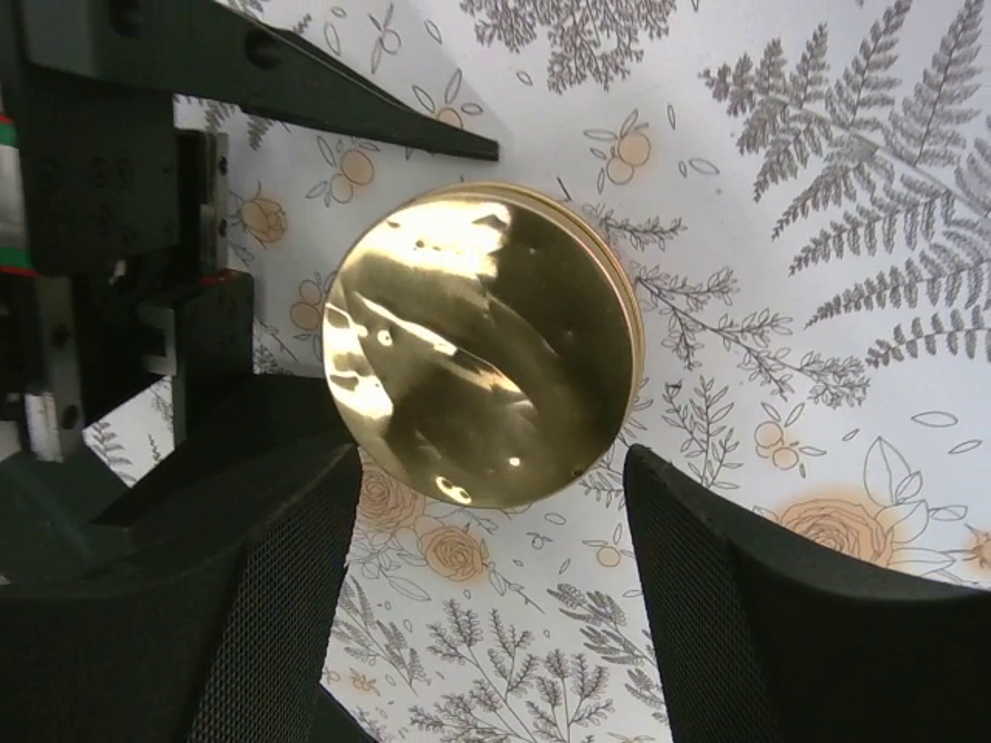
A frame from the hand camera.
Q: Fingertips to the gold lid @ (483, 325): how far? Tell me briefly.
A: The gold lid @ (483, 325) sits 3.2 centimeters from the gripper's fingertips.
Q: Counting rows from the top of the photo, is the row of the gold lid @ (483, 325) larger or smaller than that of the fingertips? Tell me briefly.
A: The row number is smaller for the gold lid @ (483, 325).
